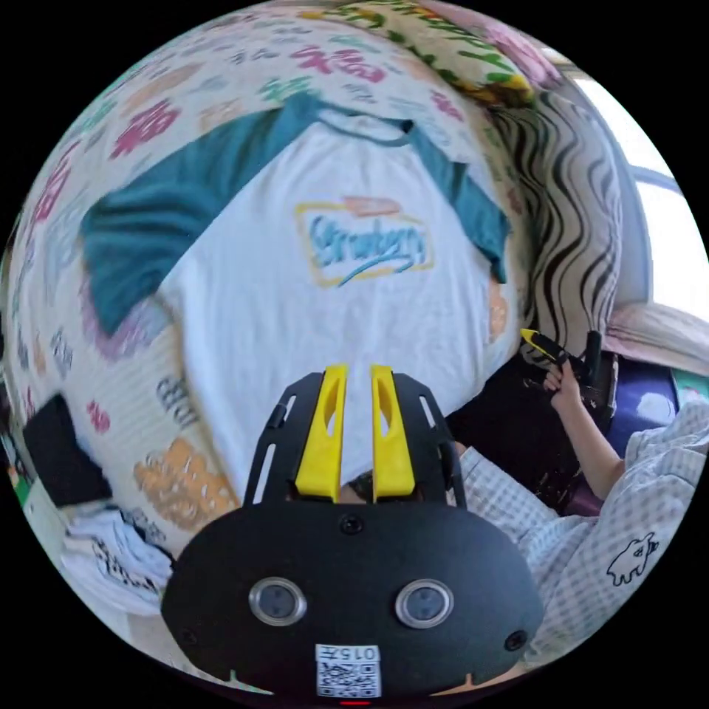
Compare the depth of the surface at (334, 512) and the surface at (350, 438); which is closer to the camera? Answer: The surface at (334, 512)
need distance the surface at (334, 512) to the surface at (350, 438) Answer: ~11.3 inches
